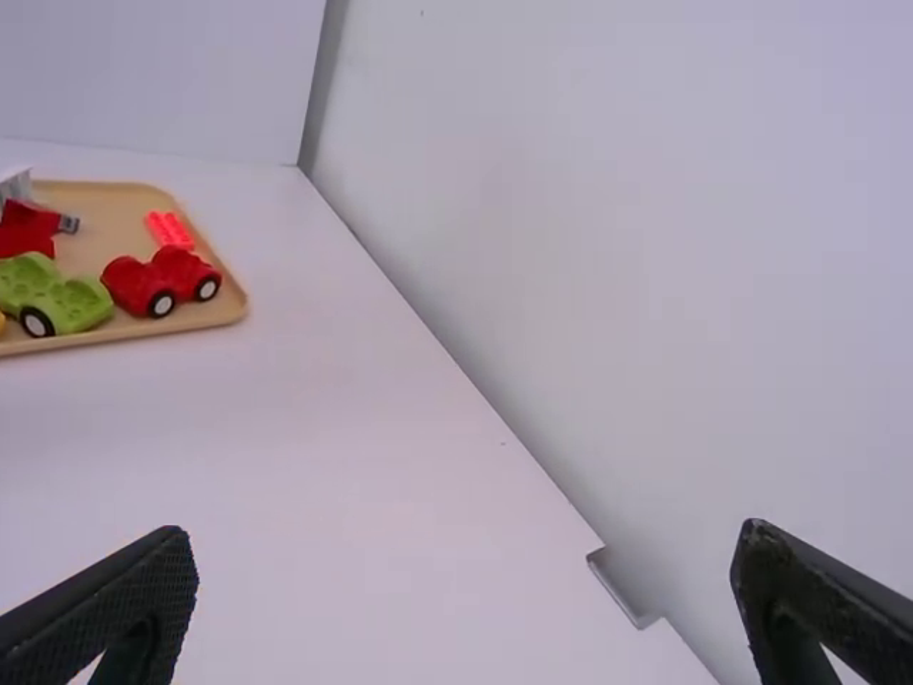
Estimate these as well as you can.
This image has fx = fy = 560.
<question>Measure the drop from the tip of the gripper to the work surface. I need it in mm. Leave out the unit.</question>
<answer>259</answer>
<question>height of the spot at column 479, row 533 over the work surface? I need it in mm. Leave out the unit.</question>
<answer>0</answer>
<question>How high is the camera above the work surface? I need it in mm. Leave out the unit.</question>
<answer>337</answer>
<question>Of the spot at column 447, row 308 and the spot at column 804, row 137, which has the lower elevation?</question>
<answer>spot at column 447, row 308</answer>
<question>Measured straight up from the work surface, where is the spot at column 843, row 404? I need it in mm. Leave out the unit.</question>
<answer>204</answer>
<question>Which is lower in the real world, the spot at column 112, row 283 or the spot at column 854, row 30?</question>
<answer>spot at column 112, row 283</answer>
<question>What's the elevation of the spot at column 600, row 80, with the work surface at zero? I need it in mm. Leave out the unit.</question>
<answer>301</answer>
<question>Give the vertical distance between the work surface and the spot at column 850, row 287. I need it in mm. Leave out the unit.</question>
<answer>264</answer>
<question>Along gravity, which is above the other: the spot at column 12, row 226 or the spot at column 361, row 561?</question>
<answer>spot at column 12, row 226</answer>
